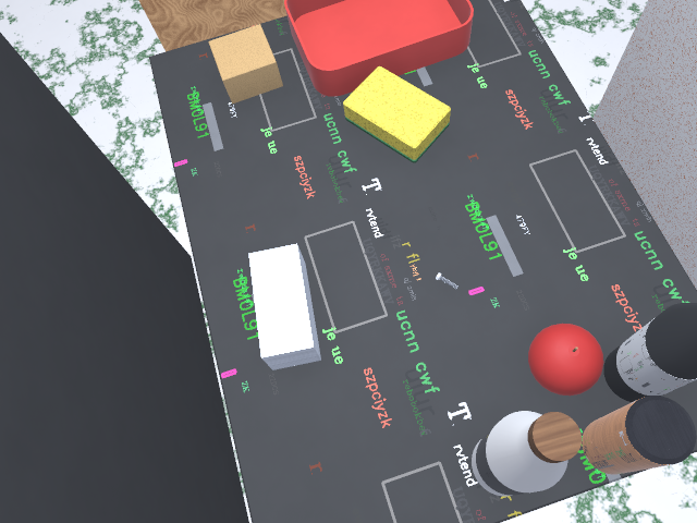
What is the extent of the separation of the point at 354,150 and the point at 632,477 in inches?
33.96

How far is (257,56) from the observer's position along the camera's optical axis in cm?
74.9

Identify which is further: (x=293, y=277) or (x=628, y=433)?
(x=293, y=277)

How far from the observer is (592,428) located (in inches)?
21.31

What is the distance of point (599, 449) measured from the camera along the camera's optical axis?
1.701 feet

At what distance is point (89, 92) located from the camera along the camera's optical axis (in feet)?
5.315

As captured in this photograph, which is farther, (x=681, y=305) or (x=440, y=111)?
(x=440, y=111)

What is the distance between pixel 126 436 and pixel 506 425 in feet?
1.631

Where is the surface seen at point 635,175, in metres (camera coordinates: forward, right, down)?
(1.282, 0.644, -0.192)

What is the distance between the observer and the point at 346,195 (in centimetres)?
70.9

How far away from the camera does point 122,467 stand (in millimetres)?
685

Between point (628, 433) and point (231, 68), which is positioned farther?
point (231, 68)

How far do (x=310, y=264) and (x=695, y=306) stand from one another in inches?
15.45

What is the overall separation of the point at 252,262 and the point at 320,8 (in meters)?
0.424

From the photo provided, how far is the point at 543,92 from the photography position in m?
0.743

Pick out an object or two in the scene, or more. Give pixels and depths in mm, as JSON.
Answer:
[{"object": "bottle", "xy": [525, 452], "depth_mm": 392}, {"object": "box", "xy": [246, 63], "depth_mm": 745}, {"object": "can", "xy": [639, 436], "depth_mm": 445}]

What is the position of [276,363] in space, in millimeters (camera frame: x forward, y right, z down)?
(608, -76, 107)

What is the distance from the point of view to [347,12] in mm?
824
